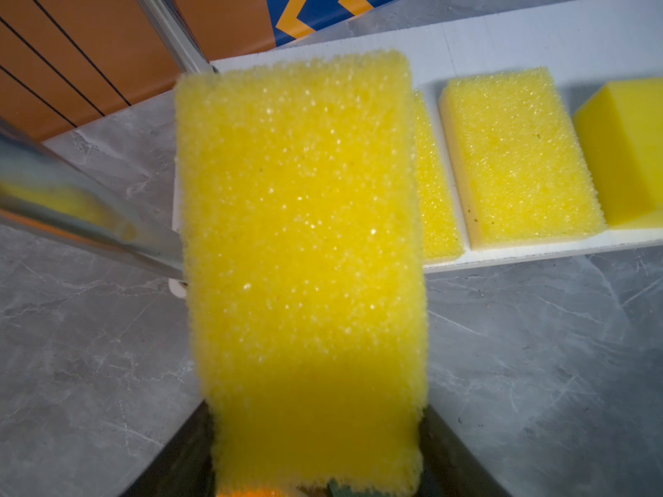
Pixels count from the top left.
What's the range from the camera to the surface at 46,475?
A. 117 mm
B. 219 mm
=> B
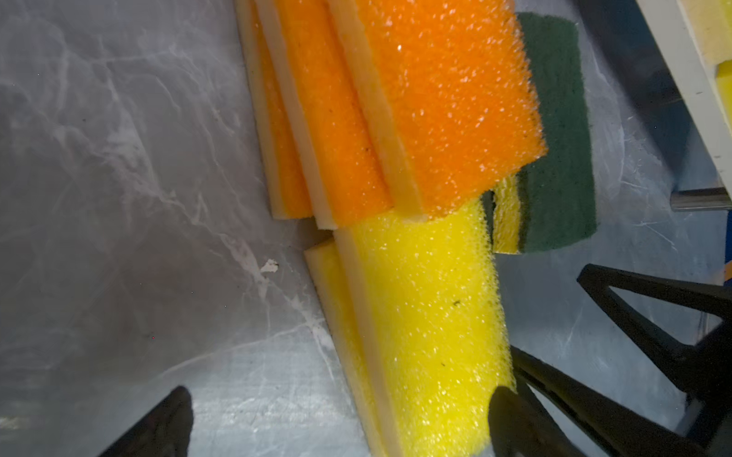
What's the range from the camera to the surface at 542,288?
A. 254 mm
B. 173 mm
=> A
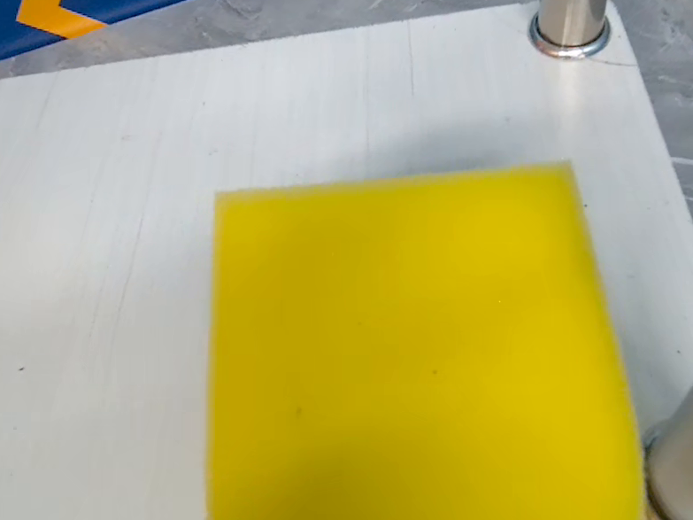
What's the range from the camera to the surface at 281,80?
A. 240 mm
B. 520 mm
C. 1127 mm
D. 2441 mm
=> A
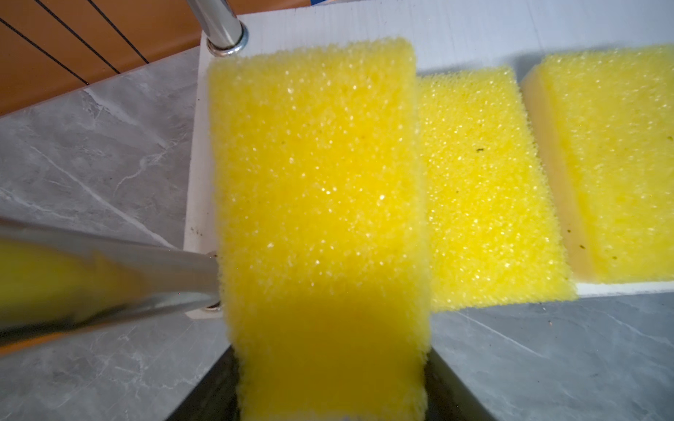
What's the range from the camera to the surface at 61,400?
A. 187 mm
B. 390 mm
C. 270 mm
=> A
